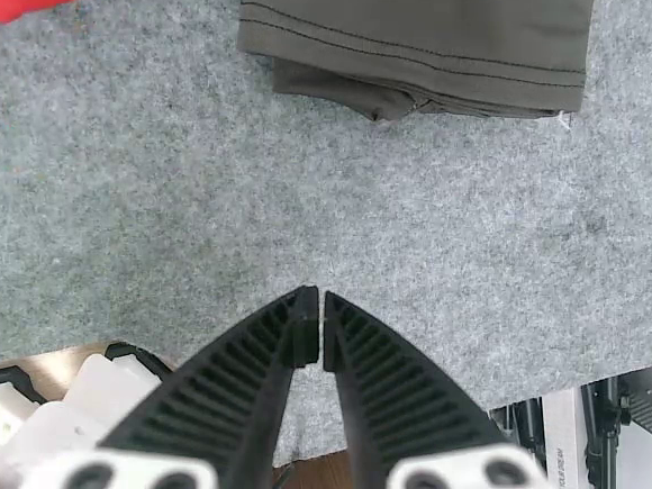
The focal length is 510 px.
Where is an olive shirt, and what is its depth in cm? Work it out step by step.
Position in the image: (434, 7)
Edges: (238, 35), (588, 35)
Span in pixels = 588 - 238 = 350 px
Real span ≈ 15.4 cm
Distance = focal length · real span / span in pixels = 510 · 15.4 / 350 = 22.4 cm
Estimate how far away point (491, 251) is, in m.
0.284
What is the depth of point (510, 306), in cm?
29.4
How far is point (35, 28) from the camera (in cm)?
21.3
